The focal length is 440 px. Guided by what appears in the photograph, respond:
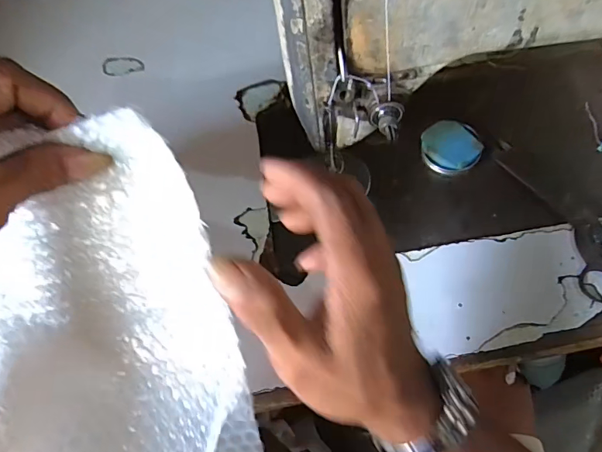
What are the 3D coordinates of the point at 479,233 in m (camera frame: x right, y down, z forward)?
(0.163, 0.009, 0.381)

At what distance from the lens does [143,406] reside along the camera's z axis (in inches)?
12.19

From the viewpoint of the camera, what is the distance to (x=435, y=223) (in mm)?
389

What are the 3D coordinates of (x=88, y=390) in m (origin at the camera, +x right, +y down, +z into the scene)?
(-0.148, 0.118, 0.312)

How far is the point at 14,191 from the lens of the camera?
0.792ft

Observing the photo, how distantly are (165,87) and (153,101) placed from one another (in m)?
0.02

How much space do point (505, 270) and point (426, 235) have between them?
7.4 centimetres

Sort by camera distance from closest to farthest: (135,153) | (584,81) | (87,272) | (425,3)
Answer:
(425,3), (135,153), (87,272), (584,81)

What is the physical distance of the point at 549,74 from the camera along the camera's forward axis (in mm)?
443

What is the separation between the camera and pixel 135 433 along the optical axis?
0.30 metres

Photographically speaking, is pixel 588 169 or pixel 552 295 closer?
pixel 552 295

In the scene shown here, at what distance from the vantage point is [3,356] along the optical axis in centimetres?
31.7

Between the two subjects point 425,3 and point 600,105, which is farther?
point 600,105

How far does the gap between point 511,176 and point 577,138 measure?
7.9 cm

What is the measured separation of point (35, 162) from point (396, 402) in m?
0.23

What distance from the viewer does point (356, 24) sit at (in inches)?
9.52

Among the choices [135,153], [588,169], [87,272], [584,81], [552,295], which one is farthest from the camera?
[584,81]

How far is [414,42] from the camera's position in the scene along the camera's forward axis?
9.98 inches

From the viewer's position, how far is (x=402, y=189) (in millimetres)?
410

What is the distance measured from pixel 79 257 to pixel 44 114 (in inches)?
3.68

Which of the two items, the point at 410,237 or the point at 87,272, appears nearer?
the point at 87,272

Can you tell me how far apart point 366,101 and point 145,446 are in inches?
10.99

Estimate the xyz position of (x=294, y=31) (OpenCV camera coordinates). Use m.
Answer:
(-0.001, -0.098, 0.241)
